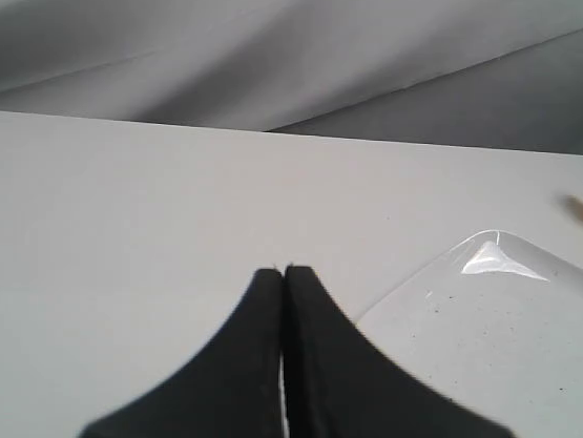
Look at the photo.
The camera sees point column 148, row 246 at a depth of 0.460 m.
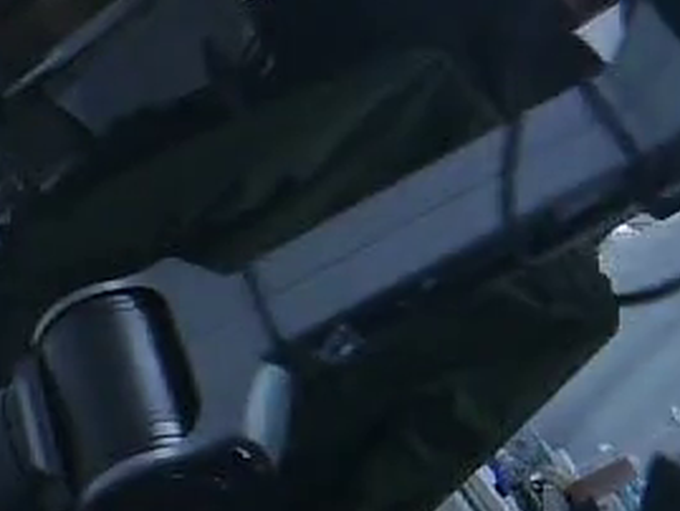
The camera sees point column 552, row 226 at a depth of 0.465 m.
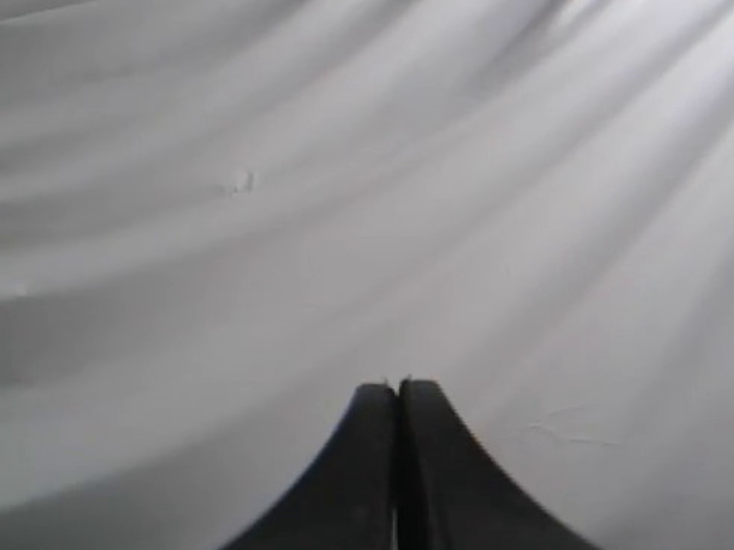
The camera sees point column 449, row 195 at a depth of 0.776 m.
